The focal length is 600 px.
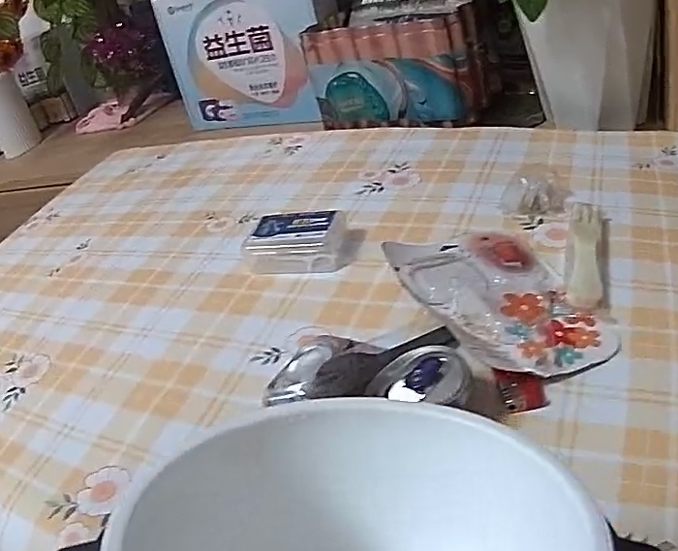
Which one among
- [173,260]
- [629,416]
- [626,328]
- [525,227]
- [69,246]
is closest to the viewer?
[629,416]

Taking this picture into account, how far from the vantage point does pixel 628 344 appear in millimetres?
333

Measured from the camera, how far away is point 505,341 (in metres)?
0.34

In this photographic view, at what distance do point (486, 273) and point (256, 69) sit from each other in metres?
0.57

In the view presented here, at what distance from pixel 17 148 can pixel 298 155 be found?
903 millimetres

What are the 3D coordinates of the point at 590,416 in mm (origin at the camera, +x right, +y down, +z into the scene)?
(136, 75, 296)

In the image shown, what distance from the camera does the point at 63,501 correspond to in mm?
322

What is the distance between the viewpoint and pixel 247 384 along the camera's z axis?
0.38m

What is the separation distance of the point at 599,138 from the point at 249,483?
0.57 m

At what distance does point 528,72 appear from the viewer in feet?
2.61

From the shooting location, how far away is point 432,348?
0.32 metres

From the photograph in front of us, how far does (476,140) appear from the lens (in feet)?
2.01

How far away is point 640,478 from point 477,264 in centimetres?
19.2

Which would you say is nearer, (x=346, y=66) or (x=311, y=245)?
(x=311, y=245)

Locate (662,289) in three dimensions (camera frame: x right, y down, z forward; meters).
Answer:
(0.220, 0.005, 0.366)

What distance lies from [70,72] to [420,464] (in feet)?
4.64

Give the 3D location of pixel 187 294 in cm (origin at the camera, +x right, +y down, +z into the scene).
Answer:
(-12.4, 1.5, 48.0)

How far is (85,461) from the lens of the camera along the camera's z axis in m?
0.35

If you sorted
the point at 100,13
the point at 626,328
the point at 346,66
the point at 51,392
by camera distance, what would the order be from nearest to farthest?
the point at 626,328 < the point at 51,392 < the point at 346,66 < the point at 100,13

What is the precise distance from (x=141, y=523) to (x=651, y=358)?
315 millimetres

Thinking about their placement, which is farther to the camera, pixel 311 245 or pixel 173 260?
pixel 173 260

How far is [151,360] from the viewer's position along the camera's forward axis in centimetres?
41.8

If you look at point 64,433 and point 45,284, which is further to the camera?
point 45,284
